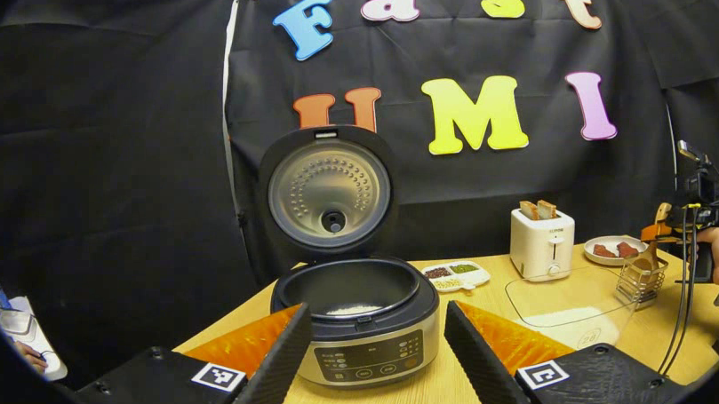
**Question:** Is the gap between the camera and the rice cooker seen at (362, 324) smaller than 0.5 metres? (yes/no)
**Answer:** yes

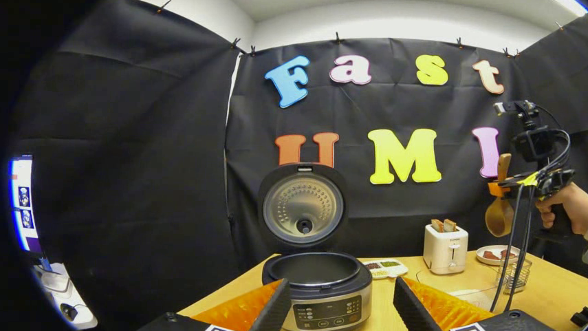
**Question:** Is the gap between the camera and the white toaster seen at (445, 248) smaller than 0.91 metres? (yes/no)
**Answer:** yes

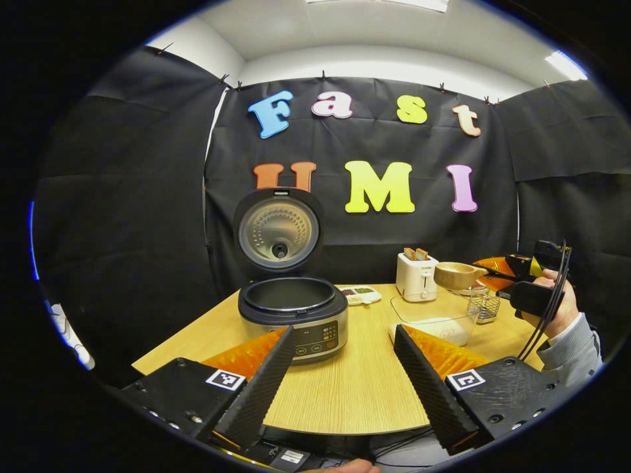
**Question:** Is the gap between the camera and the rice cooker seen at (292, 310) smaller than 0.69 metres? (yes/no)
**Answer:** yes

